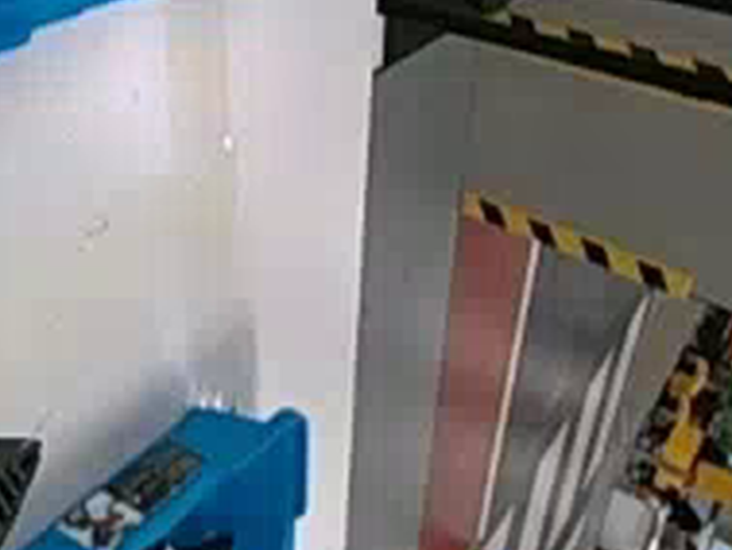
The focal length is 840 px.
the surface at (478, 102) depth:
270.8 cm.
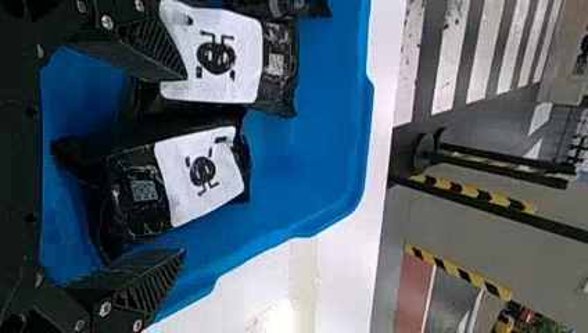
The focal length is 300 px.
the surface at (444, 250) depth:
234.9 cm.
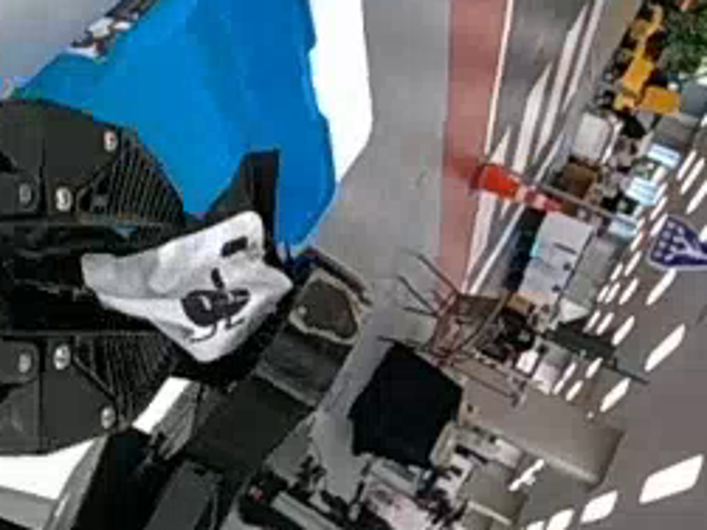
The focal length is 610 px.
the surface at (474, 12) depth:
337.5 cm.
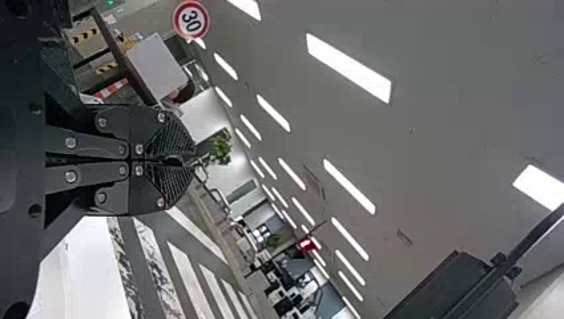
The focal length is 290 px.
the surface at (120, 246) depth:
247.9 cm.
